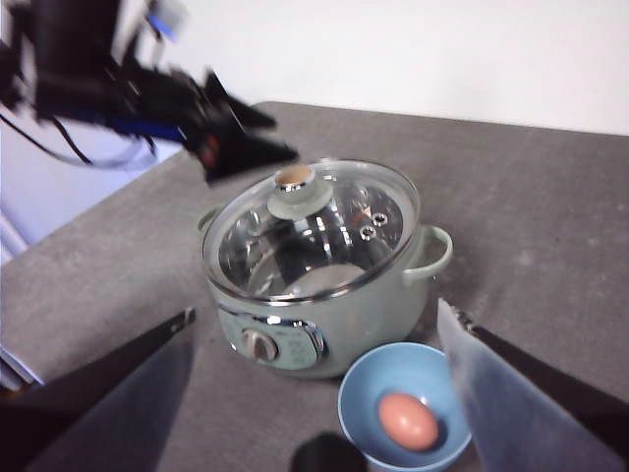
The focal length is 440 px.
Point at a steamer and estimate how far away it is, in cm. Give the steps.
Position in the image: (363, 316)
Endpoints: (220, 324), (418, 209)
Span in the image = √((418 - 220)² + (324 - 209)²) = 229 px
Actual span ≈ 23.2 cm
Depth = focal length · actual span / span in the image = 440 · 23.2 / 229 = 44.6 cm
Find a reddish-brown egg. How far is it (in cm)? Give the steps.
Position in the image: (409, 421)
Endpoints: (391, 438), (424, 405)
Span in the image = √((424 - 391)² + (438 - 405)²) = 47 px
Actual span ≈ 4.2 cm
Depth = focal length · actual span / span in the image = 440 · 4.2 / 47 = 39.3 cm
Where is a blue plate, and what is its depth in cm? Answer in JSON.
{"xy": [359, 392], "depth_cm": 41.9}
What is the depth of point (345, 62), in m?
0.932
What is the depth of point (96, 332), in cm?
59.8
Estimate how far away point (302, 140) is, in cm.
92.1
